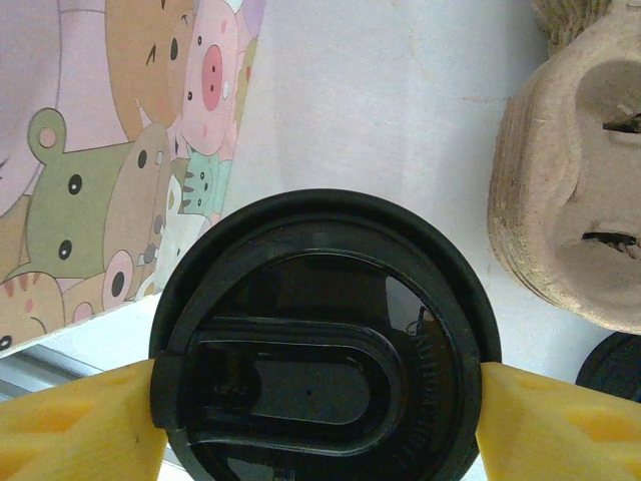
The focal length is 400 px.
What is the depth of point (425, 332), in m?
0.088
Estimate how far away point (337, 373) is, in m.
0.087
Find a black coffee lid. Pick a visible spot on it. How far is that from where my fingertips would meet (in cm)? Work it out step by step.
Where the fingertips would meet: at (324, 381), depth ≈ 9.4 cm
Black coffee lid: at (324, 331), depth ≈ 8.7 cm
Forward = object depth - fingertip depth = 8.7 - 9.4 = -0.7 cm
Right of the fingertips ≈ 0.0 cm
Down from the fingertips ≈ -1.4 cm
Distance = √(forward² + right² + down²) = √((-0.7)² + 0.0² + (-1.4)²) = 1.6 cm
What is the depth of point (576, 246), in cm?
16.5
